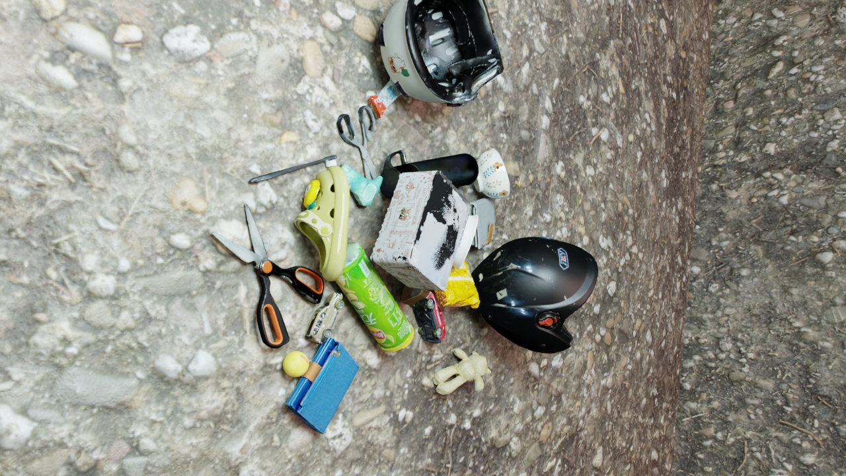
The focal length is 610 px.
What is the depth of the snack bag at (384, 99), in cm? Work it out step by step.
Endpoints: (372, 109), (398, 89)
Physical size ≈ 6.1 cm
Size in the image = √((398 - 372)² + (109 - 89)²) = 33 px
Distance from the camera = focal length · physical size / size in the image = 610 · 6.1 / 33 = 112.8 cm
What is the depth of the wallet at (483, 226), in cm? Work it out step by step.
Endpoints: (482, 197), (485, 246)
Physical size ≈ 10.8 cm
Size in the image = √((485 - 482)² + (246 - 197)²) = 49 px
Distance from the camera = focal length · physical size / size in the image = 610 · 10.8 / 49 = 134.4 cm
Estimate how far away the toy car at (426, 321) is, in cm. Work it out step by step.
Endpoints: (427, 294), (441, 342)
Physical size ≈ 10.0 cm
Size in the image = √((441 - 427)² + (342 - 294)²) = 50 px
Distance from the camera = focal length · physical size / size in the image = 610 · 10.0 / 50 = 122.0 cm
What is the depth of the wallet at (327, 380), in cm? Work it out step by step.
Endpoints: (344, 348), (302, 420)
Physical size ≈ 13.9 cm
Size in the image = √((344 - 302)² + (420 - 348)²) = 83 px
Distance from the camera = focal length · physical size / size in the image = 610 · 13.9 / 83 = 102.2 cm
